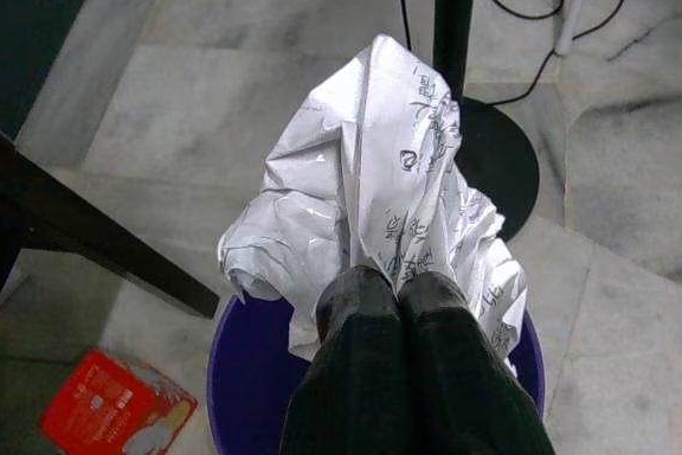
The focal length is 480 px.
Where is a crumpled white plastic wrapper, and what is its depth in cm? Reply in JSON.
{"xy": [373, 215], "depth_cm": 11.7}
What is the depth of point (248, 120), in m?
0.83
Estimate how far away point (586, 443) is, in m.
0.60
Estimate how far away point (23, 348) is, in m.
0.78
